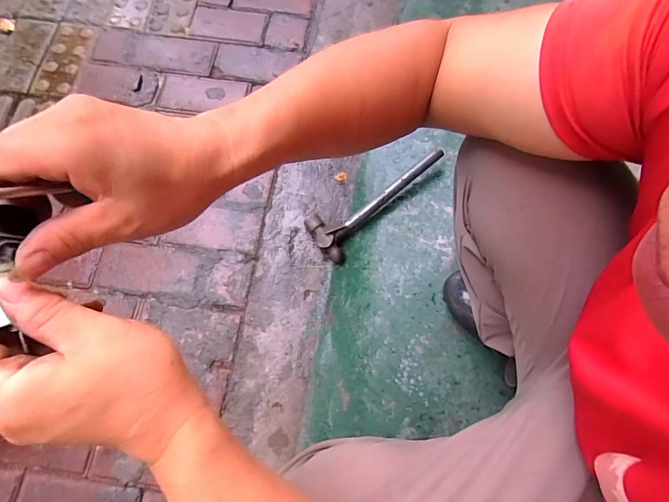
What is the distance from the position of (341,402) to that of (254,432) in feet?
0.594

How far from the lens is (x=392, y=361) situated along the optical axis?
2.355 feet

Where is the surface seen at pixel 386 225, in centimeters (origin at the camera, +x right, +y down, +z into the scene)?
(11.5, -5.6, 82.1)

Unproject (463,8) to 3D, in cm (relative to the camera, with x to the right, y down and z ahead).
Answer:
(36.1, -68.0, 104.7)

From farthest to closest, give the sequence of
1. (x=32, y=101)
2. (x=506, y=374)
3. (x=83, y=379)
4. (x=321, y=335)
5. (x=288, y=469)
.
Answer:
(x=32, y=101)
(x=321, y=335)
(x=506, y=374)
(x=288, y=469)
(x=83, y=379)

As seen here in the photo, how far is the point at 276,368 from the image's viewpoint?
77.0 cm

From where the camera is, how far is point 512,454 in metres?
0.335

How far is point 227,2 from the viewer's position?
1.079m

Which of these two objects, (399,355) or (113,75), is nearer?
(399,355)

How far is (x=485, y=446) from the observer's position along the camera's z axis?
349mm

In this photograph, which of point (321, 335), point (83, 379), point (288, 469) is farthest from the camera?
point (321, 335)

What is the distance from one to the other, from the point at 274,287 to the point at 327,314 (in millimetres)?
131

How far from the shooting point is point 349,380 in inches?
28.74

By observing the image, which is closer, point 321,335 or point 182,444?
point 182,444

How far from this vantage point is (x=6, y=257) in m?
0.200

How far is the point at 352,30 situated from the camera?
3.590 feet

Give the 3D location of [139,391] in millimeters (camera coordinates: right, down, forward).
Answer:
(-99, 71, 190)

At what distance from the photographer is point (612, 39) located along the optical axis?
22.6 cm

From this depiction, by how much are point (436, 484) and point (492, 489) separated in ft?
0.152

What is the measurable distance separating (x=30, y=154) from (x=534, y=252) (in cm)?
36.6

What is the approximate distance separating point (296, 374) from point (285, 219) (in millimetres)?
343

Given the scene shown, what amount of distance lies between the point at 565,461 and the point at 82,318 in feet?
1.252

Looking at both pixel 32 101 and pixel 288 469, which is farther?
pixel 32 101
